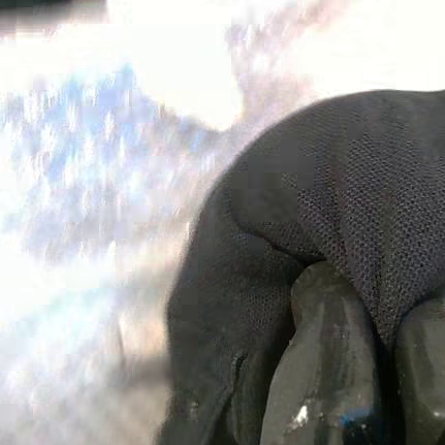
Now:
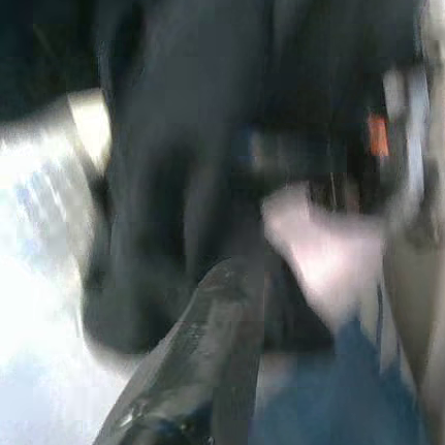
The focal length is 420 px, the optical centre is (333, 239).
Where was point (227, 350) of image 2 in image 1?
on the gripper
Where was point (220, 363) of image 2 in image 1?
on the gripper
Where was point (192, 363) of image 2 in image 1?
on the gripper
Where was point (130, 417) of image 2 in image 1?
on the gripper
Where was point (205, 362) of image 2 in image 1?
on the gripper
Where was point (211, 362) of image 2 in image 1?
on the gripper
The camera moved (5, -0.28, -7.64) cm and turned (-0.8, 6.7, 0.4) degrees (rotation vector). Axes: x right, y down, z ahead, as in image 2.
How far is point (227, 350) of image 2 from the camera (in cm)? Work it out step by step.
Same point in image 1: it moves with the camera, so can't triangulate
Depth by eye: about 6.3 cm
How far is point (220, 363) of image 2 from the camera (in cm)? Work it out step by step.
Same point in image 1: it moves with the camera, so can't triangulate
Depth by eye: about 6.1 cm
